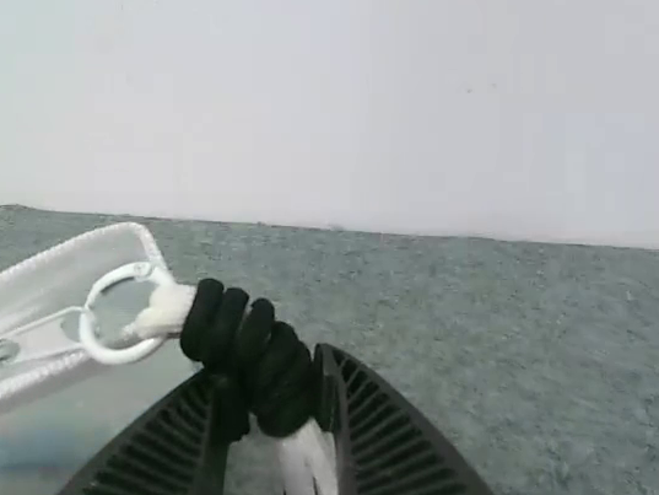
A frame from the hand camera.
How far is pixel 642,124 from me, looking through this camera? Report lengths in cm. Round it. 43
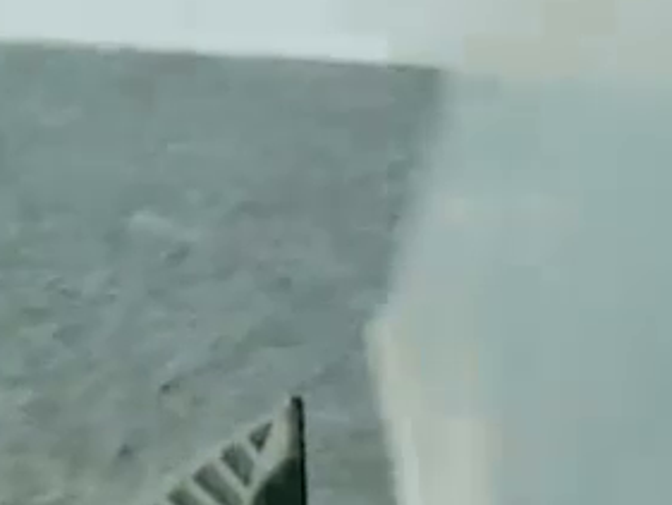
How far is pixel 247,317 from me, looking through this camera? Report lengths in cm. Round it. 33
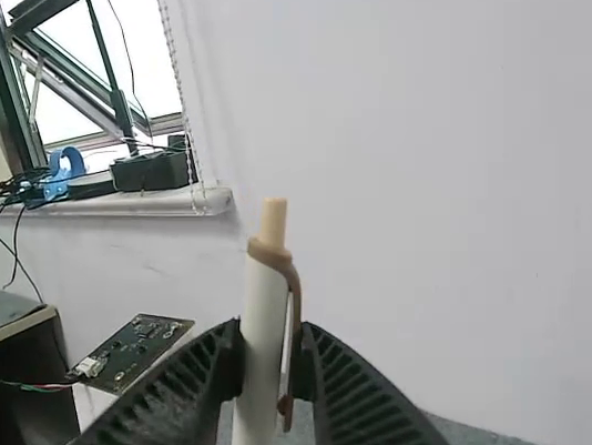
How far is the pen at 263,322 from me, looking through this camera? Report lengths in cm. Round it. 12
